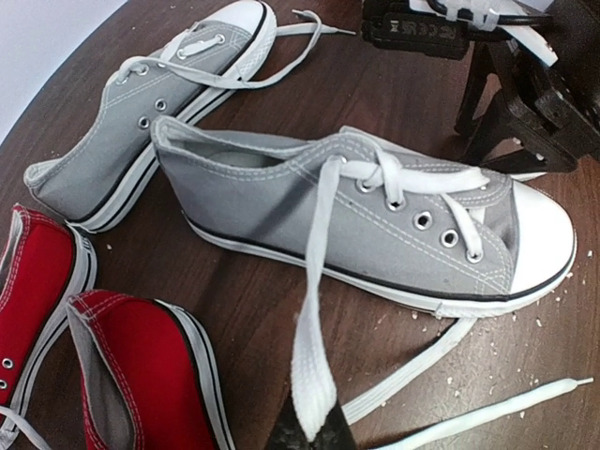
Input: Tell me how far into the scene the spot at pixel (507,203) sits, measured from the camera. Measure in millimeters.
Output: 147 mm
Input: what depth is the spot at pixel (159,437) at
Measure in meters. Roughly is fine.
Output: 0.12 m
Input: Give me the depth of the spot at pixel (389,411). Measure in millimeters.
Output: 157 mm
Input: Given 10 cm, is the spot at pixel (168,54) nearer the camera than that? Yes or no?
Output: No
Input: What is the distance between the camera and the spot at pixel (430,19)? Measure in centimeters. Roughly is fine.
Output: 11 cm
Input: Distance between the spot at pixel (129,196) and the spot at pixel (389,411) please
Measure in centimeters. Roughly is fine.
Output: 22 cm
